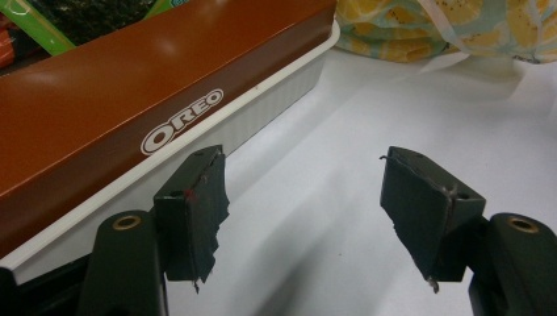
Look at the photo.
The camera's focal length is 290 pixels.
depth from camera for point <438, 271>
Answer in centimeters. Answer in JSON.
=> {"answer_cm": 7.5}
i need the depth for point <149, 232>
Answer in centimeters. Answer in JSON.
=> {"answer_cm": 6.4}
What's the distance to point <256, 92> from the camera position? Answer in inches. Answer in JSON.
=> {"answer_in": 5.3}
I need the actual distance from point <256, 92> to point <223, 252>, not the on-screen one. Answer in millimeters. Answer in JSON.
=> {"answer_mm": 75}
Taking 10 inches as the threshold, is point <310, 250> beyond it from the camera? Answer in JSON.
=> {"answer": false}
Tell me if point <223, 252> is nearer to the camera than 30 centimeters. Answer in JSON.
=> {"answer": true}
